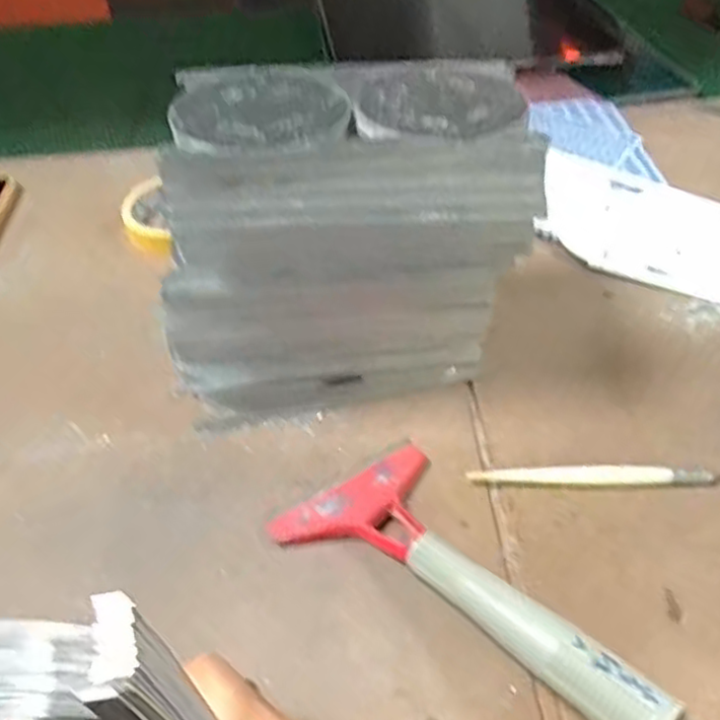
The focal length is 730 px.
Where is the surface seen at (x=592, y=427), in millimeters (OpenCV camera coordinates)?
(144, 42, 451)

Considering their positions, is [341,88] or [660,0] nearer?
[341,88]

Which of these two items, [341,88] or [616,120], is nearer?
[341,88]

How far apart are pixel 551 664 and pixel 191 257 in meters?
0.266

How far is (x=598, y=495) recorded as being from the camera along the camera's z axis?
0.411m

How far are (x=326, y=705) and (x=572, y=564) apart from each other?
14.6cm

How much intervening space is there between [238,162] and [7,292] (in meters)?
0.327

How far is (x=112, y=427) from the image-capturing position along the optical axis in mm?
466

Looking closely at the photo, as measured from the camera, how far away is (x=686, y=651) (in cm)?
34.8

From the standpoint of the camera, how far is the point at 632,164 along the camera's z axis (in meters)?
0.639

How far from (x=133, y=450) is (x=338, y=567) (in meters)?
0.155

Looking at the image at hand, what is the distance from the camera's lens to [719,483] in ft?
1.349

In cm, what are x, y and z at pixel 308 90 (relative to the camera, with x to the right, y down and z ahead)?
(-2.8, -14.8, 40.3)

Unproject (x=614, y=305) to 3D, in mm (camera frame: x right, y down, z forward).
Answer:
(181, -39, 522)

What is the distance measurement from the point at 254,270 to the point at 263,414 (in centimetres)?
10.2

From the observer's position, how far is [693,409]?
455mm

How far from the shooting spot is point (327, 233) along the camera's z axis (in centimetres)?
39.3

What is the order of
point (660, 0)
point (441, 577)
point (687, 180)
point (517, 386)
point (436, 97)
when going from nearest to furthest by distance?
1. point (441, 577)
2. point (436, 97)
3. point (517, 386)
4. point (687, 180)
5. point (660, 0)

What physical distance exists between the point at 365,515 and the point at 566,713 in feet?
0.450

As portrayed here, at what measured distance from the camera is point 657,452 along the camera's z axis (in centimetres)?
43.5

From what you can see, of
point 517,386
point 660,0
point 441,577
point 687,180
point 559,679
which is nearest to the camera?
point 559,679

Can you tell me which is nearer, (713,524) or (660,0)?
(713,524)

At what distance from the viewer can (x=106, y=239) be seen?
2.113ft
